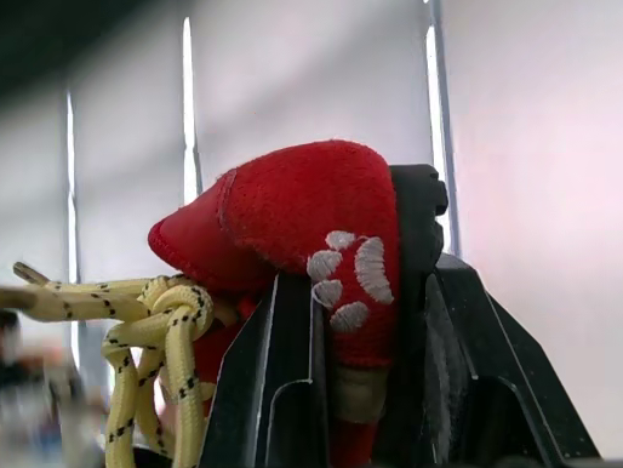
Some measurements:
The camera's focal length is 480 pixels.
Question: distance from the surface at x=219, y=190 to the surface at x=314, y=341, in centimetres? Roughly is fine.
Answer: 4

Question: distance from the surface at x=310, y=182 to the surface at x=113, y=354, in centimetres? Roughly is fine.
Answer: 5

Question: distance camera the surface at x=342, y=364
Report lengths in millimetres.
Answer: 78

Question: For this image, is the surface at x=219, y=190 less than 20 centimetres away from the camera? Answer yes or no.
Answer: yes

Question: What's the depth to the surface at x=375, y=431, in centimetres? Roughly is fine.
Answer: 8

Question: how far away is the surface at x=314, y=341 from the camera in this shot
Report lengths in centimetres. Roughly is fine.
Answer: 7

